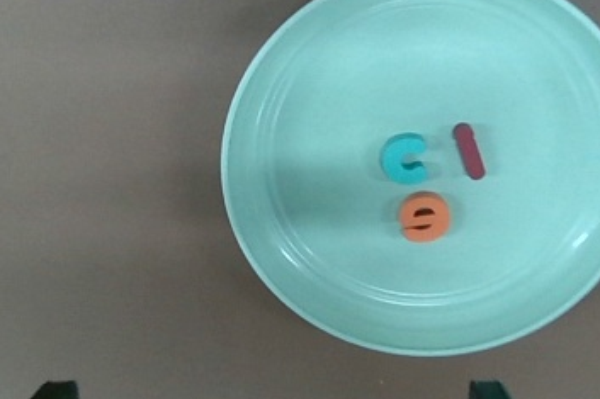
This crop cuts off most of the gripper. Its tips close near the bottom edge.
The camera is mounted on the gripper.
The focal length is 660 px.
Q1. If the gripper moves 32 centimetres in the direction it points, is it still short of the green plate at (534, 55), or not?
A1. no

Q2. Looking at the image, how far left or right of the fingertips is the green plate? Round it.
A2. right 11 centimetres

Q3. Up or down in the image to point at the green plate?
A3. up

